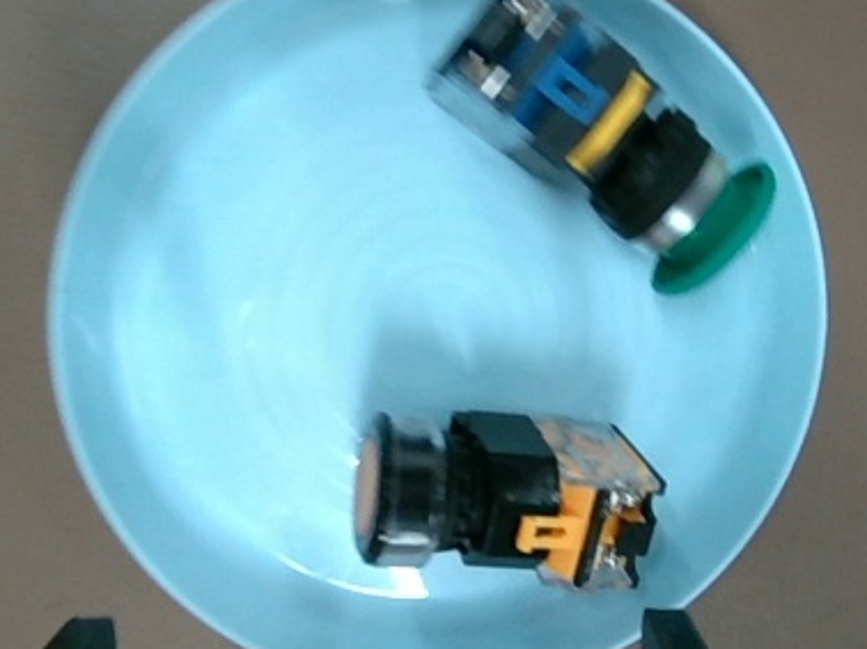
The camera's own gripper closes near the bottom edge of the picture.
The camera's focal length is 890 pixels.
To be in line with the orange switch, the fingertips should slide 2.2 centimeters right.
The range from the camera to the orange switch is 19.7 centimeters.
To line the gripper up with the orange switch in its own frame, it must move 1.7 centimeters up.
